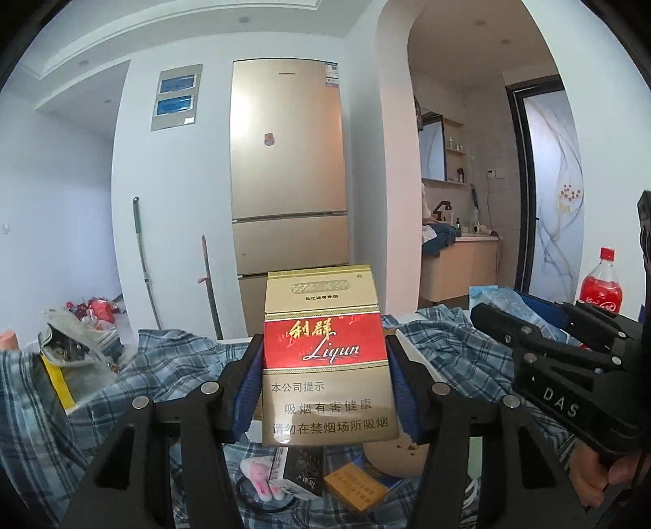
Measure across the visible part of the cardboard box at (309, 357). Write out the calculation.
Real size ≈ 5.4 cm
Edges: (264, 360), (386, 352)
Apparent size = √((386 − 264)² + (360 − 352)²) = 122 px
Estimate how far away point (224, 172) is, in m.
1.388
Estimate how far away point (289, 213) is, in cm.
106.7
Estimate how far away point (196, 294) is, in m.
1.508
